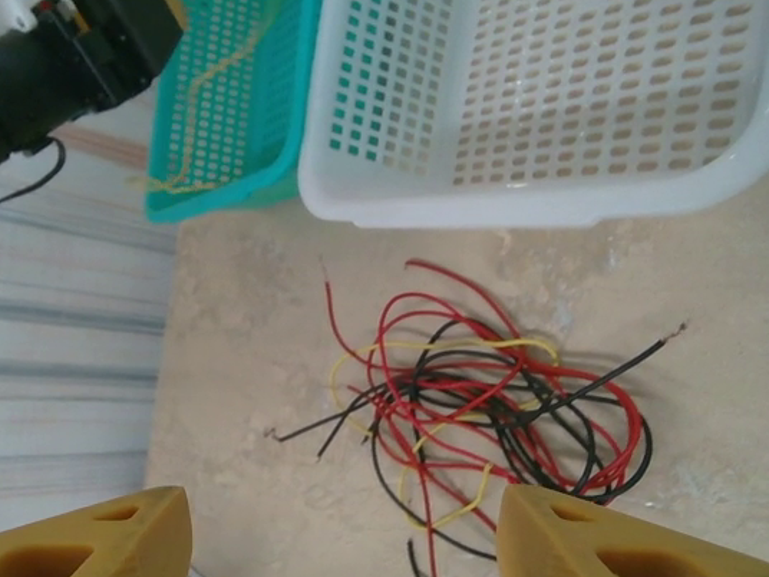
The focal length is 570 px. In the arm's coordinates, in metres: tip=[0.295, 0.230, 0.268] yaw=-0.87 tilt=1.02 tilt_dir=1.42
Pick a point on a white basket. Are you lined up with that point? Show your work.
White basket: at (482, 96)
Going straight down, the gripper lands at: (749, 465)
Gap right in the image ≈ -0.119 m
Gap up in the image ≈ 0.243 m
Image right, in the arm's axes = (cos(yaw), sin(yaw)) = (cos(-0.87), sin(-0.87)) = (0.645, -0.764)
Image up, in the arm's axes = (-sin(yaw), cos(yaw)) = (0.764, 0.645)
Move = gap right × image right + gap up × image up = -0.119 × (0.645, -0.764) + 0.243 × (0.764, 0.645) = (0.109, 0.248) m
Target = tip + move = (0.295, 0.230) + (0.109, 0.248) = (0.404, 0.478) m
Length of the move = √(0.109² + 0.248²) = 0.271 m
Lined up (within 0.02 m)? 0.271 ≥ 0.02, so no
